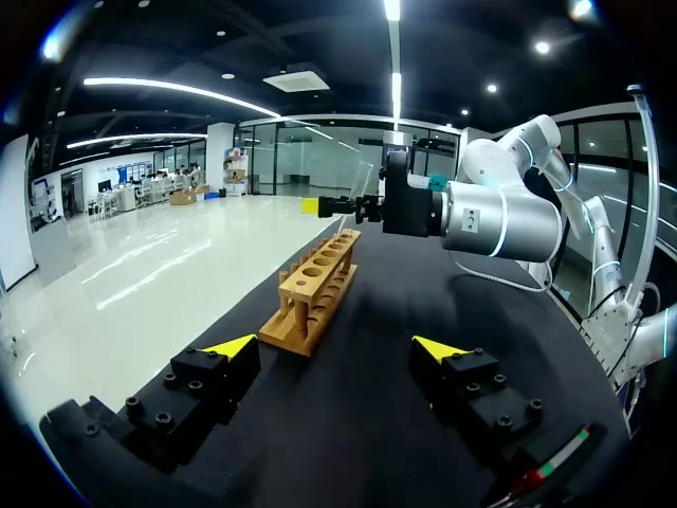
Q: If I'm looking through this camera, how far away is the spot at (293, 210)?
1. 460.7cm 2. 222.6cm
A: 1
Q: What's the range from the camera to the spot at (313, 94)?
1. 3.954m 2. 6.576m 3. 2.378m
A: 1
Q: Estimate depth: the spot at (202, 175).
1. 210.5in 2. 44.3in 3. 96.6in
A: 1
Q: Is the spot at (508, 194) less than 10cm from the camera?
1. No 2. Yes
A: 1
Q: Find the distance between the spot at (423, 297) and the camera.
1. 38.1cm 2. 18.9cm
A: 1
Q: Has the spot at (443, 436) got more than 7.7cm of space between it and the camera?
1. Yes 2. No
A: 1
